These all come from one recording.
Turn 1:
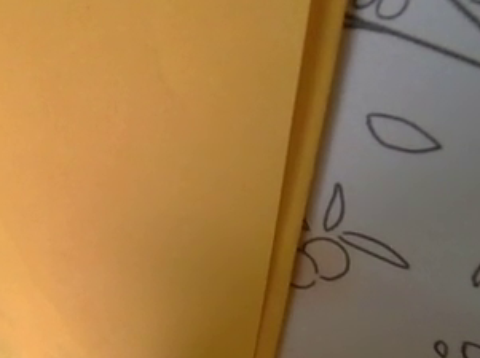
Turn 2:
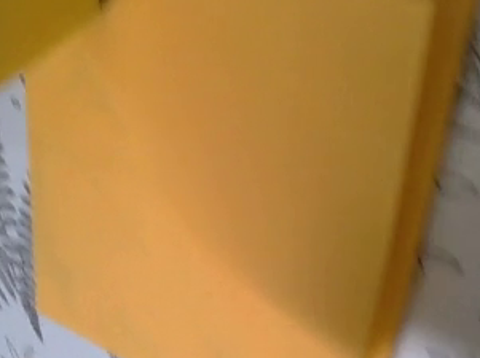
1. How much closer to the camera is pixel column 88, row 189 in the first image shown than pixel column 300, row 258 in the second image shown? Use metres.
0.036 m.
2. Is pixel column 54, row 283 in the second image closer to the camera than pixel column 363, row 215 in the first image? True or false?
False.
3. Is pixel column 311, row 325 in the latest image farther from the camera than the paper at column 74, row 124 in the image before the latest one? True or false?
True.
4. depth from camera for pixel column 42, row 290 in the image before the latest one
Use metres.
0.090 m.
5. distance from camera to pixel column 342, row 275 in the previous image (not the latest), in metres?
0.066 m.
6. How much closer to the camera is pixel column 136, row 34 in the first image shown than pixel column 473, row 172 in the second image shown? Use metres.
0.029 m.
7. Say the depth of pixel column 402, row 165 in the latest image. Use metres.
0.099 m.
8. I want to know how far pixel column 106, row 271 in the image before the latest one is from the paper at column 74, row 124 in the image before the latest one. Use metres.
0.020 m.
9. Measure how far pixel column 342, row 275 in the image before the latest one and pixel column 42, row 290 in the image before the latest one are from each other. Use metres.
0.047 m.
